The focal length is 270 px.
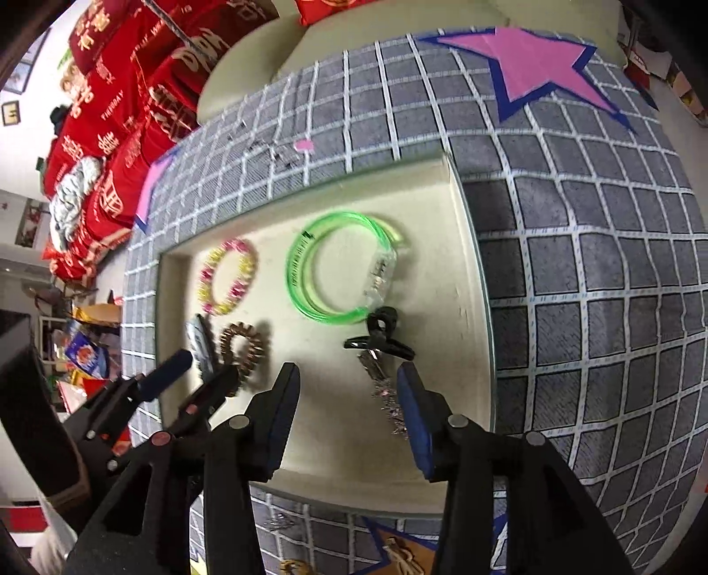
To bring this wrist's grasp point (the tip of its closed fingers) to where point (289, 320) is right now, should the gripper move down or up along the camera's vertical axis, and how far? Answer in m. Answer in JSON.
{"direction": "up", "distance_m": 0.023}

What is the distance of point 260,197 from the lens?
23.4 cm

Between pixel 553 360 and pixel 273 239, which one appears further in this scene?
pixel 273 239

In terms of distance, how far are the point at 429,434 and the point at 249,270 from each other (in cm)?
19.3

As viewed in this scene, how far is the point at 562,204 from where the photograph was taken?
0.430ft

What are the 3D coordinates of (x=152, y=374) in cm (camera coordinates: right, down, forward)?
(-14.0, 5.2, 15.5)

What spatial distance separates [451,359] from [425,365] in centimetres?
1.6

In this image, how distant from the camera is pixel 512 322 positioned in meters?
0.142

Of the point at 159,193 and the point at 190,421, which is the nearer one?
the point at 190,421

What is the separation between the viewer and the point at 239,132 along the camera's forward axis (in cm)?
26.9

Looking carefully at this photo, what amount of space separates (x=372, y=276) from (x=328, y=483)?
152 millimetres

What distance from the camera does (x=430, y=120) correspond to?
17.5 centimetres

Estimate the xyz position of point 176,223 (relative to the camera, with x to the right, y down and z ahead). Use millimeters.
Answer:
(-221, -102, 293)

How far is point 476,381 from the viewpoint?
0.475 ft

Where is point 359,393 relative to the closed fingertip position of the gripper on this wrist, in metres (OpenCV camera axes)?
(0.007, 0.023, 0.042)

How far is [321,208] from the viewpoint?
19.5cm

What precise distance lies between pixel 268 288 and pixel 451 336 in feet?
0.461

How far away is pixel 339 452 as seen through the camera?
172 millimetres

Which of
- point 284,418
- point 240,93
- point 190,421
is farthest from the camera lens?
point 240,93

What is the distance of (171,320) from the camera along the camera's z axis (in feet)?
0.819

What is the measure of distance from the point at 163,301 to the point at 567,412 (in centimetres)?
36.5

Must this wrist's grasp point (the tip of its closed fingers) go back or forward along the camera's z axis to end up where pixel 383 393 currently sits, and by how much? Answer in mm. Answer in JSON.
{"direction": "forward", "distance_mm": 37}

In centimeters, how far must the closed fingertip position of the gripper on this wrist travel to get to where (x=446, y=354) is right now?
6.4

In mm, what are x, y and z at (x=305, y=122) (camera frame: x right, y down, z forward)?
(-41, -178, 225)

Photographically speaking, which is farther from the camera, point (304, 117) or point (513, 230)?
point (304, 117)

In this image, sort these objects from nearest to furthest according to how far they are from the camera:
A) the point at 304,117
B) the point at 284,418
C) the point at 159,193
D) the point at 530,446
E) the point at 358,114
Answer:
the point at 530,446
the point at 284,418
the point at 358,114
the point at 304,117
the point at 159,193

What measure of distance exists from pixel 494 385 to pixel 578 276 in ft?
0.308
